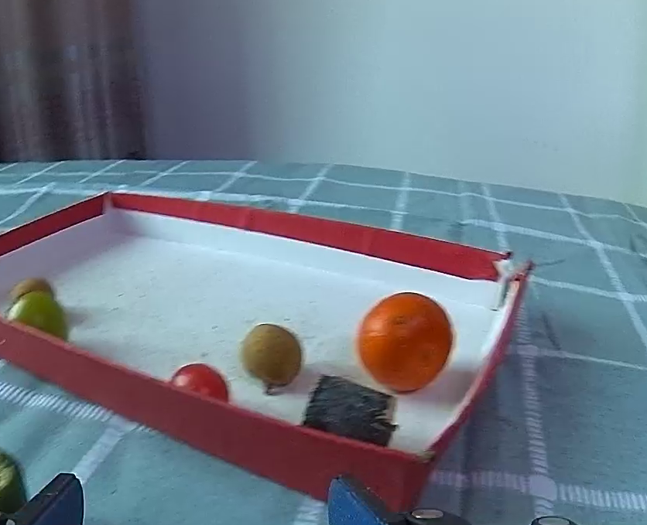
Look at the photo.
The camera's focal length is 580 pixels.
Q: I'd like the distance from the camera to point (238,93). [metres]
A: 1.288 metres
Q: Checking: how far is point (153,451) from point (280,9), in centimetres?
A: 114.1 centimetres
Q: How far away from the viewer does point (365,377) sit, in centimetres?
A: 27.4 centimetres
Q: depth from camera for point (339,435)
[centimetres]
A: 19.1 centimetres
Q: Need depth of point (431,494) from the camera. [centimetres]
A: 20.6 centimetres
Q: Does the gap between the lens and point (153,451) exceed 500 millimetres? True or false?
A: false
